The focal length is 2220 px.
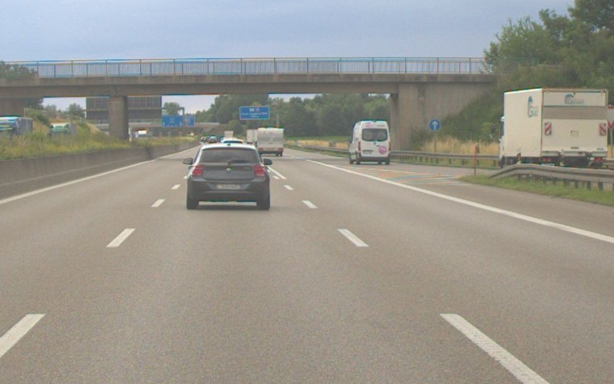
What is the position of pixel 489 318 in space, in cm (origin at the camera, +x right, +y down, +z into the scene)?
(157, 108, 1916)

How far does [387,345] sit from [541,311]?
367cm

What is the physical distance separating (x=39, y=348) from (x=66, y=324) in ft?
7.05

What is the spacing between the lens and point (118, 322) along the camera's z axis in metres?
18.6

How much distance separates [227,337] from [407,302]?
12.6ft

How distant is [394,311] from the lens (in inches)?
777

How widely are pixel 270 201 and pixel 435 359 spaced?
30132 mm

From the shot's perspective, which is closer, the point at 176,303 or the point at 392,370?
the point at 392,370

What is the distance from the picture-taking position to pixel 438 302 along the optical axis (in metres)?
20.6

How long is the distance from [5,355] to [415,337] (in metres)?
3.52

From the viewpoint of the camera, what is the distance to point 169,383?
45.9 feet

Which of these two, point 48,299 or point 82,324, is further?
point 48,299

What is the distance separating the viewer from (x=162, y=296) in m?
21.3

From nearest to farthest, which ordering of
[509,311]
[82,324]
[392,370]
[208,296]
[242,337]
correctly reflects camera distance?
[392,370] < [242,337] < [82,324] < [509,311] < [208,296]

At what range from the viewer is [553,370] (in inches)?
584

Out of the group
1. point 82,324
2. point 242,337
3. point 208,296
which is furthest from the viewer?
point 208,296

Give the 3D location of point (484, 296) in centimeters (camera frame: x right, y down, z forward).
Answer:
(173, 101, 2172)

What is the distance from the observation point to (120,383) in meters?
13.8

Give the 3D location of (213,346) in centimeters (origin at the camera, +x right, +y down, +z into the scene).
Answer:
(-69, 113, 1641)

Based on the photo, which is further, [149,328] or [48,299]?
[48,299]

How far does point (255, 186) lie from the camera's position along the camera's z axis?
44990 mm

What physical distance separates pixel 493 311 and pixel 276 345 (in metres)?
3.97

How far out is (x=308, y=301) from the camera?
2096cm
